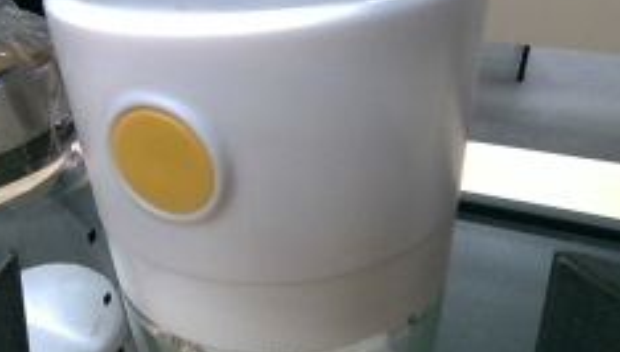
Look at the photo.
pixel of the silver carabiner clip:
Not in this picture.
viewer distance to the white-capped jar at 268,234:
7 cm.
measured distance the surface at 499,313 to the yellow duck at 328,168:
Can't see any yellow duck.
